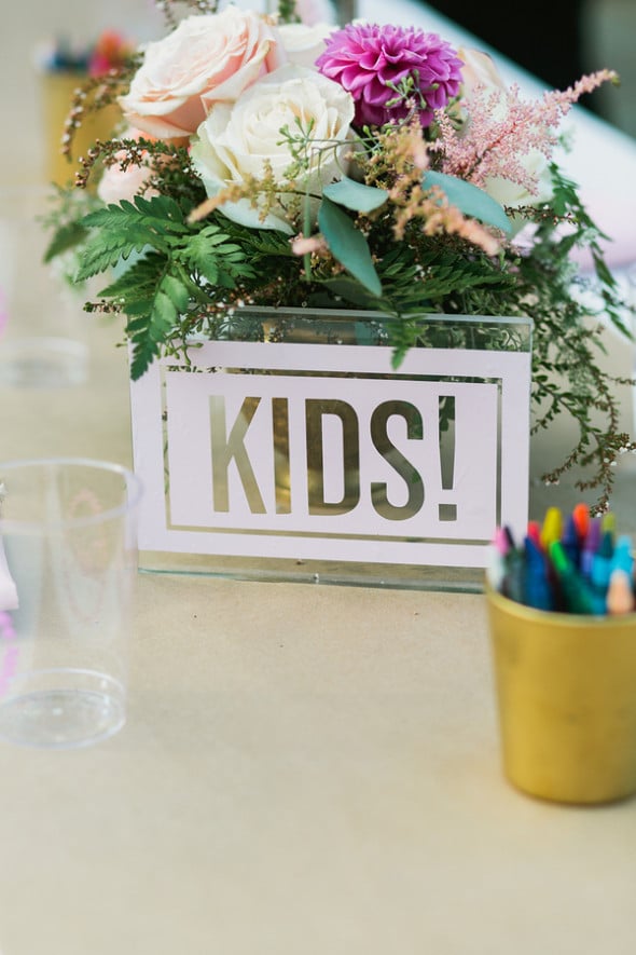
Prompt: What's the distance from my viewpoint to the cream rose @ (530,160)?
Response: 36.3 in

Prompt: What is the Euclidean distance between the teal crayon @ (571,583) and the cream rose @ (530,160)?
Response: 11.0 in

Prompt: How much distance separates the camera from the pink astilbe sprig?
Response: 34.6 in

